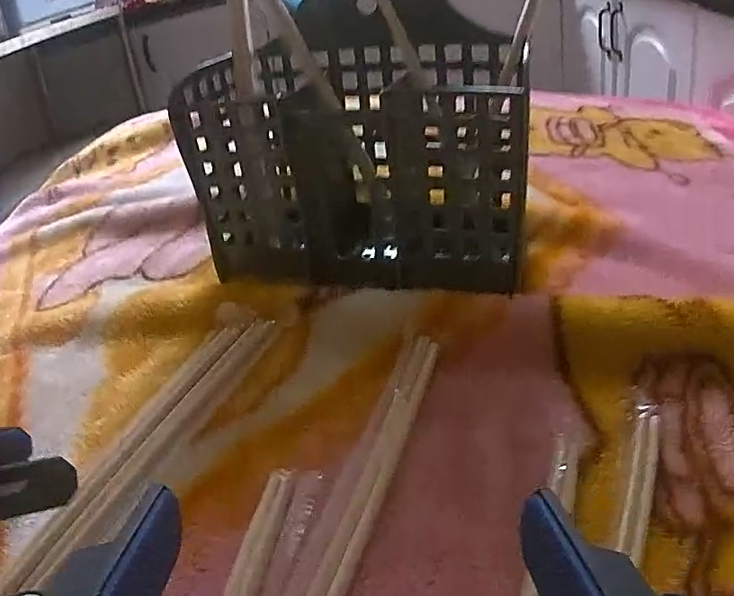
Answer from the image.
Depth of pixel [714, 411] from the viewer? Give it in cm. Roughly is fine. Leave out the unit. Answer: 19
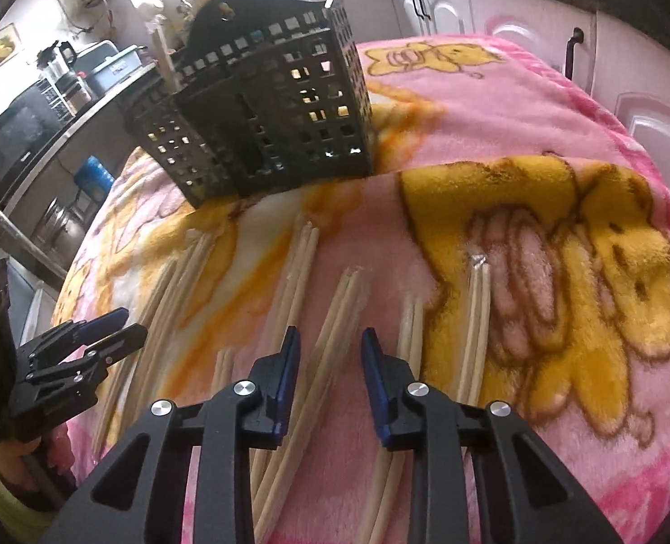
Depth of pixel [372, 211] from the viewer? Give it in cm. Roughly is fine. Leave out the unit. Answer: 16
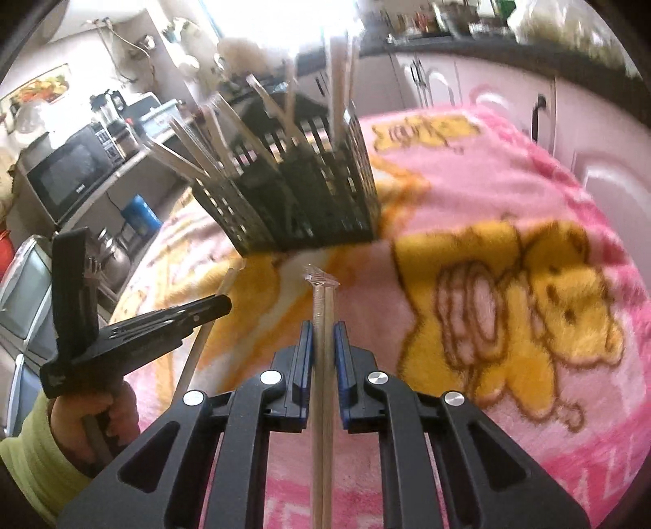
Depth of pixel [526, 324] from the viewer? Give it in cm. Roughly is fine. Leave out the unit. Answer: 14
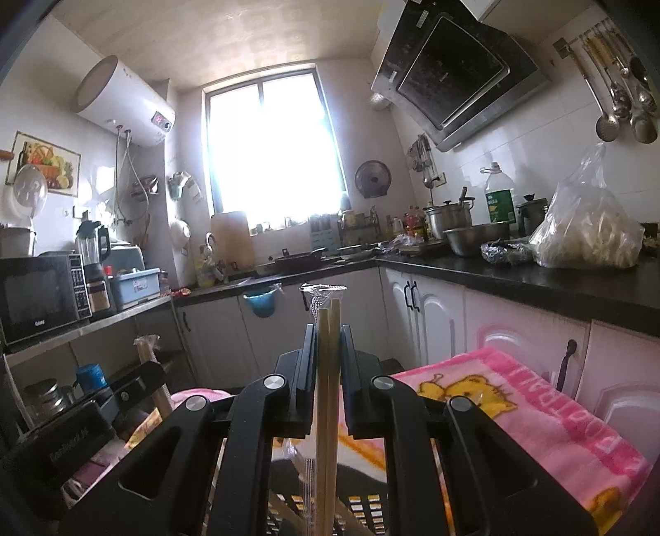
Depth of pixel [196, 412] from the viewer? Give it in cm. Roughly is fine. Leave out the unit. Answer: 6
